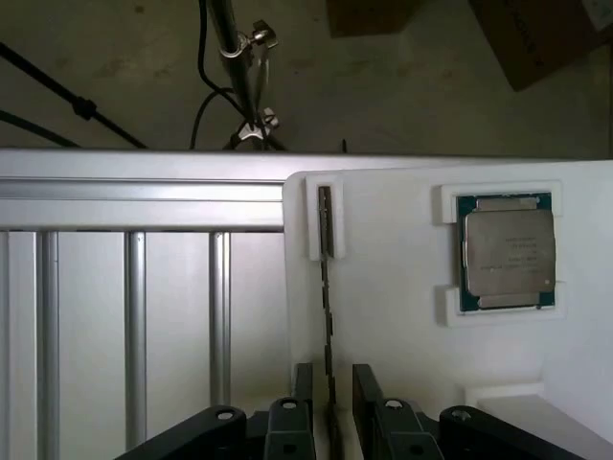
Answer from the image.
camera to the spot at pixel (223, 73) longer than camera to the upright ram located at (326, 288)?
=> yes
